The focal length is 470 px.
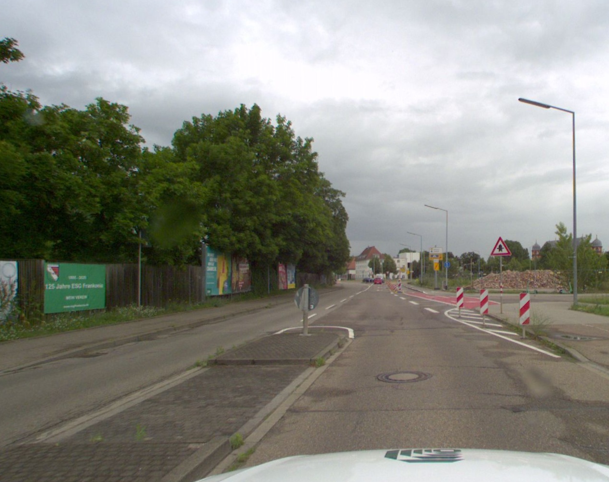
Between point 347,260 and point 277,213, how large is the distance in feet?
110

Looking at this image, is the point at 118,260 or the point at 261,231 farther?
the point at 261,231

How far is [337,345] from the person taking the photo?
1003 cm

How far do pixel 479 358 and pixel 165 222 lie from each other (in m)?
15.3

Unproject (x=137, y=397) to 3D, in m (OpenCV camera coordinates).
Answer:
(-2.09, 2.05, 6.76)

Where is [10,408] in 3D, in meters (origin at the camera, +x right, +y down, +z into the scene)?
(-3.41, 2.03, 6.57)

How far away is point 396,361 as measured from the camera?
8.00 m

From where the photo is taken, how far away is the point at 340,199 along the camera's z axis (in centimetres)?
6407

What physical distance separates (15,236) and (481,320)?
52.1ft

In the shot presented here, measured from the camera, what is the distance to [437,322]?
14570 mm

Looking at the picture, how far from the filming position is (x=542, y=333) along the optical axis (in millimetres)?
10049

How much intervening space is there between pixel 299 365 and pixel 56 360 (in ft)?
17.5

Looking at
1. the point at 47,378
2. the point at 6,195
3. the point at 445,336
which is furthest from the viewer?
the point at 6,195

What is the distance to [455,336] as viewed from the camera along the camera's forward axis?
11179mm

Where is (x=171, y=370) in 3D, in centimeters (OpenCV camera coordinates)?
(-212, 219, 860)

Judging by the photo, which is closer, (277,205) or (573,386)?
(573,386)

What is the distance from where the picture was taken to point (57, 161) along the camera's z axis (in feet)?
58.3

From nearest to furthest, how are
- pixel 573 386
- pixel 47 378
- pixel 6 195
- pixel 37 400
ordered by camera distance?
1. pixel 573 386
2. pixel 37 400
3. pixel 47 378
4. pixel 6 195

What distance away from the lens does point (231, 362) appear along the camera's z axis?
8687 mm

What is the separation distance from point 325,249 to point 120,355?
1645 inches

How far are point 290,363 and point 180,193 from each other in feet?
43.6

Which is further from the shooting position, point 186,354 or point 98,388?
point 186,354

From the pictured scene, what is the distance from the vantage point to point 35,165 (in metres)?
16.9
